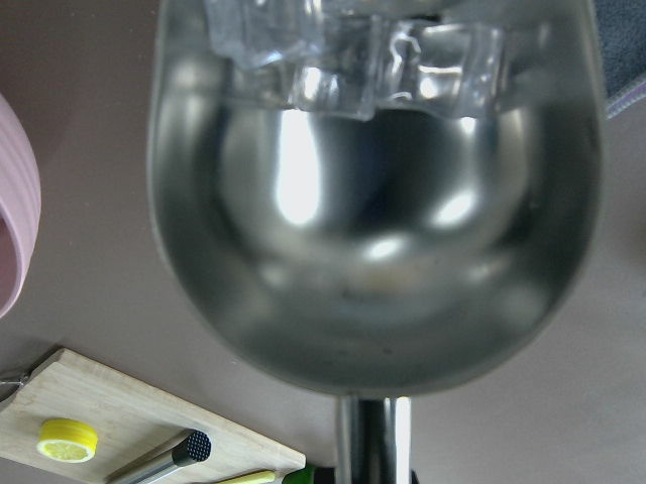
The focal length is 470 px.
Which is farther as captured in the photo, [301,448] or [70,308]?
[301,448]

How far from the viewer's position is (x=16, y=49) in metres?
0.26

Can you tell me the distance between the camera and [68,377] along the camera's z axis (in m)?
0.44

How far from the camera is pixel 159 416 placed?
49.5 cm

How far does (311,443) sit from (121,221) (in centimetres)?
37.8

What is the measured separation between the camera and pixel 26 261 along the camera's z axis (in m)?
0.24

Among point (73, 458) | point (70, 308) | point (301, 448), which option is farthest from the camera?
point (301, 448)

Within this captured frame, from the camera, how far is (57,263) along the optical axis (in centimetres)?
36.7

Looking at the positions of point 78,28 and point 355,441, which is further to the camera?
point 78,28

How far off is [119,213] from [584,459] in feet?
2.15

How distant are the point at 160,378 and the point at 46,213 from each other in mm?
217

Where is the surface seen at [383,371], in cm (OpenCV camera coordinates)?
(2.4, 5.3, 18.8)

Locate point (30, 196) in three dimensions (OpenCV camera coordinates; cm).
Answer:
(-15.3, -2.3, 24.2)

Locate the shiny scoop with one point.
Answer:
(373,202)

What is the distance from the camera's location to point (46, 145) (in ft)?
0.97

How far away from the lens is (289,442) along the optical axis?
57.4cm

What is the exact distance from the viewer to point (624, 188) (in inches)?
12.83

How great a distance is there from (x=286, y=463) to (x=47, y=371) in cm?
29.8
